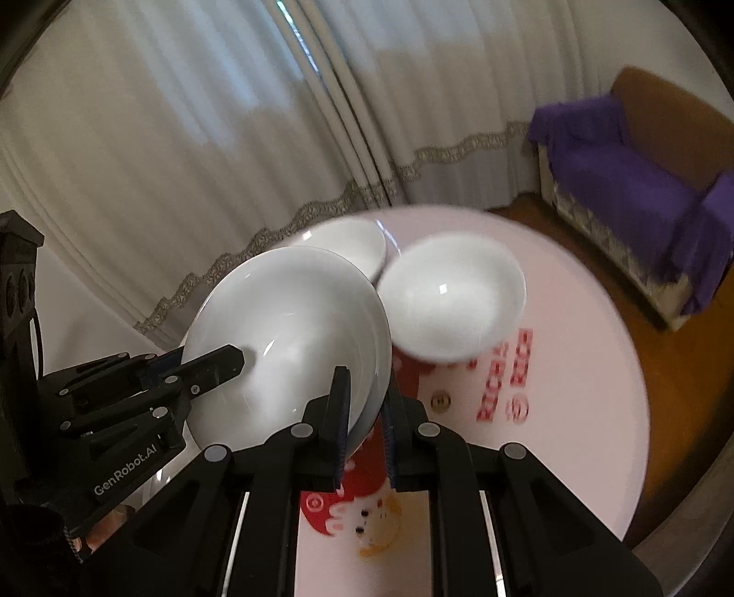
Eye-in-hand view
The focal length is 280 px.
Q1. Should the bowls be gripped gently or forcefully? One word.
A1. Gently

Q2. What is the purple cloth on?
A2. The sofa by the wall

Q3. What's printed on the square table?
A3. The table is round, not square

Q4. In this image, which is closer: the point at 574,413 or pixel 303,171?
A4. The point at 574,413.

